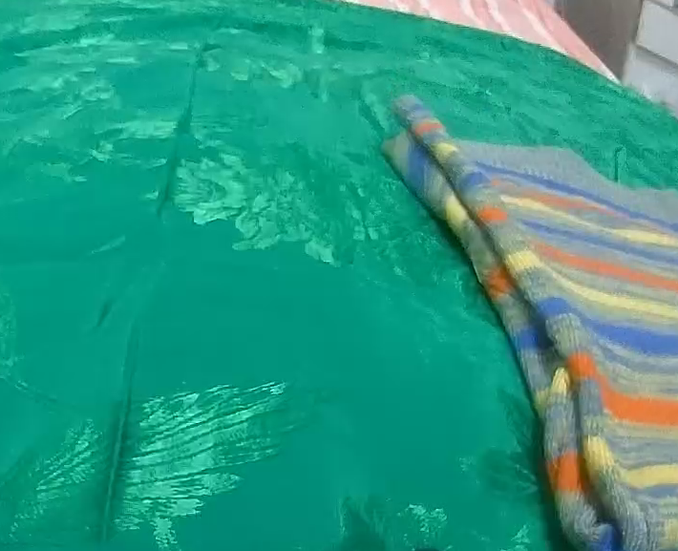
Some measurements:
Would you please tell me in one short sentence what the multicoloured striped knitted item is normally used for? It is normally worn to keep warm.
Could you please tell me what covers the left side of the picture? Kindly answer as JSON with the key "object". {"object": "green fabric with a shiny floral pattern"}
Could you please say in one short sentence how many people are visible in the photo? There are no people visible in the photo.
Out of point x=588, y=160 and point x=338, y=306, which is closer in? Point x=338, y=306
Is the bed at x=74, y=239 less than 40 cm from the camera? Yes
